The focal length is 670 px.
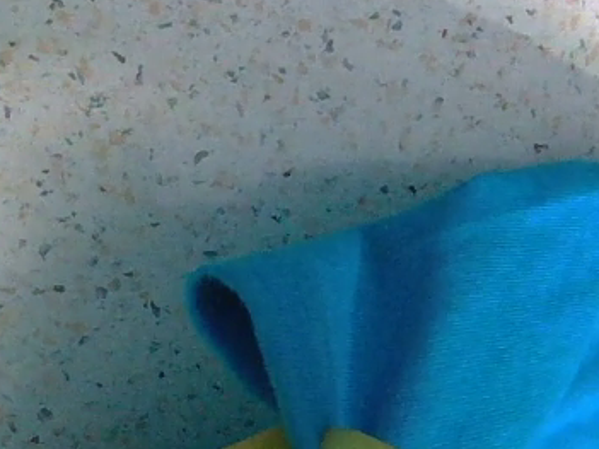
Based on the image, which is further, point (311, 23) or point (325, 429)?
point (311, 23)

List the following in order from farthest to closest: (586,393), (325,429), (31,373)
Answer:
(586,393)
(31,373)
(325,429)

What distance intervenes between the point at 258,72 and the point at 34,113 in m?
0.06

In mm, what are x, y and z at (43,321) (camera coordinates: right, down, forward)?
(-63, 24, 163)

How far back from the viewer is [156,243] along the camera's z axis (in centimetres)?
16.9

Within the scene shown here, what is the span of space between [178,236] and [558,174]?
10.8 cm

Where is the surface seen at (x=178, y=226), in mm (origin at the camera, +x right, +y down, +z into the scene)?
(-31, 0, 170)

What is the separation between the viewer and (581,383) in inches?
7.80

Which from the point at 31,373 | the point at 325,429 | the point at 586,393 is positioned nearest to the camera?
the point at 325,429

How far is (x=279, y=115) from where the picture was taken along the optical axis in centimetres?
17.6

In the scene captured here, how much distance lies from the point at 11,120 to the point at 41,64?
0.01 meters

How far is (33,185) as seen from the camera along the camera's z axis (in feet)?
0.52

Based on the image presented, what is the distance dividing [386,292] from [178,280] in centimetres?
5.3

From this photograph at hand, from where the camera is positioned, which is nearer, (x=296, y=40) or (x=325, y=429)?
(x=325, y=429)

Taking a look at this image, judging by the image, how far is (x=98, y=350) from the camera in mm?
167

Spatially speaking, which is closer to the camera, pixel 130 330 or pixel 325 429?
pixel 325 429

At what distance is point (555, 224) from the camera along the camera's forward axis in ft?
0.59

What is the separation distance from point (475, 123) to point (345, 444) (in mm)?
131

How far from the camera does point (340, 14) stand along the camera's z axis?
17.8 centimetres

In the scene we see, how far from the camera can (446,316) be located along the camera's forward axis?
167mm

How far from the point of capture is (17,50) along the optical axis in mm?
156

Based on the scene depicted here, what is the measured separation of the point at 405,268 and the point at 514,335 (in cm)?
3.7

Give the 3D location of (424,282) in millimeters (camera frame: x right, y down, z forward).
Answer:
(31, 15, 166)
